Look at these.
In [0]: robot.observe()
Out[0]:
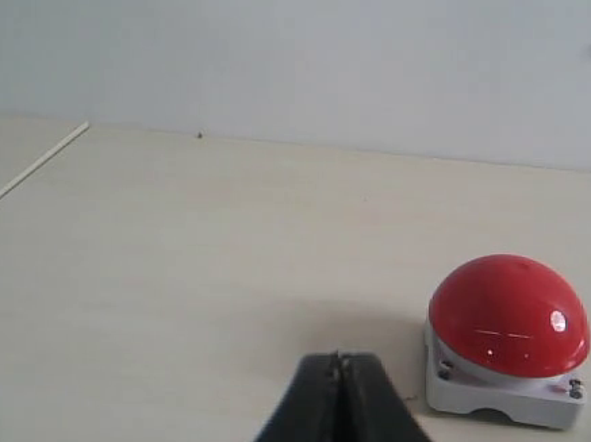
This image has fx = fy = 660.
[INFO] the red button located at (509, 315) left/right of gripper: Right
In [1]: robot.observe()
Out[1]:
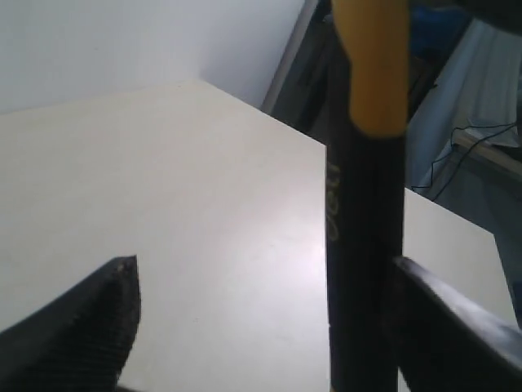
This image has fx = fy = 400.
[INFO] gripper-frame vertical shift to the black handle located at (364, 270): 0.4 inches up
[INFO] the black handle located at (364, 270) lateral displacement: 1.0 inches to the right
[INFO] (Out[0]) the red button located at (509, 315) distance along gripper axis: 8.6 inches
